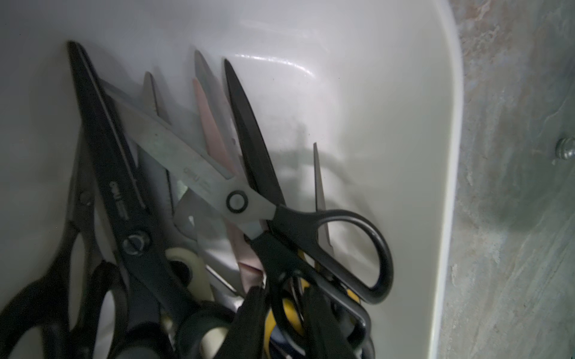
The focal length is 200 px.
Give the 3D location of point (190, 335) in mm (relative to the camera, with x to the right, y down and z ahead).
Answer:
(-42, 65, 90)

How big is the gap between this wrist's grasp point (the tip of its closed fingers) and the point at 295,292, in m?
0.01

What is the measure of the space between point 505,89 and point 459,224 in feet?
0.45

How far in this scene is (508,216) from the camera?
0.23 m

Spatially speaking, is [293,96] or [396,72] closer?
[396,72]

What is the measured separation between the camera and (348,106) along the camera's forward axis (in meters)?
0.13

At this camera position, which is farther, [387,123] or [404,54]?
[387,123]

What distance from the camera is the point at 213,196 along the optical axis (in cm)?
9.9

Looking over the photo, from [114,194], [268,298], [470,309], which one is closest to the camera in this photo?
[114,194]

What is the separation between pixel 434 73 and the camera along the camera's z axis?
83 mm

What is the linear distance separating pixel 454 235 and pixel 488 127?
107mm

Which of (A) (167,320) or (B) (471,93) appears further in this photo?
(B) (471,93)

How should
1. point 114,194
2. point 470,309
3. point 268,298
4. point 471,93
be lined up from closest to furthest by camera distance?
point 114,194 → point 268,298 → point 471,93 → point 470,309

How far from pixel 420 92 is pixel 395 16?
0.03 meters

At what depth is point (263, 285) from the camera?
0.12 metres

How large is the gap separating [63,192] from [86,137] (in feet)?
0.10

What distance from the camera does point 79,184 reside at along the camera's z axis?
0.08m

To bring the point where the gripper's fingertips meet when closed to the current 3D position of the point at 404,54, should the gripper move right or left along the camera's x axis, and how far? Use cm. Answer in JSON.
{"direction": "right", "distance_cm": 5.3}

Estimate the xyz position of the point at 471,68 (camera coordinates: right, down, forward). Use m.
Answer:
(0.173, -0.098, 0.185)

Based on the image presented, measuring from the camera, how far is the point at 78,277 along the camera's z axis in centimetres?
7.9

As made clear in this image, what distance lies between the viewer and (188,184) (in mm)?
94

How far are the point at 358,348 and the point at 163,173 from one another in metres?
0.13

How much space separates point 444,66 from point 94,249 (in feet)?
0.52

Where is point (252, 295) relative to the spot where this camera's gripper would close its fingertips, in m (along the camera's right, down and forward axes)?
(-0.014, -0.005, -0.011)

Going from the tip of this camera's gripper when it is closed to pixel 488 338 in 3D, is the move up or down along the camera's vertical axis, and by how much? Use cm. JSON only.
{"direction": "down", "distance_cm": 13.2}

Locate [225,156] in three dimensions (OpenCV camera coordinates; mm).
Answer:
(-30, -12, 104)

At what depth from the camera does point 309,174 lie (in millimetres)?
139
